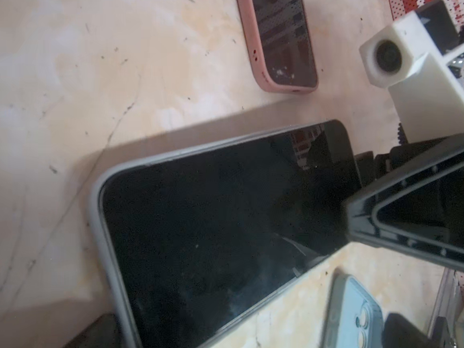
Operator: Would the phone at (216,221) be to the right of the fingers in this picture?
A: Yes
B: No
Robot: B
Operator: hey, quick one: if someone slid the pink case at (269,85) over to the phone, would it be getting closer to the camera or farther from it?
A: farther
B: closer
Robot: B
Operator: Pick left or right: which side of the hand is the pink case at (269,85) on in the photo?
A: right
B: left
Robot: A
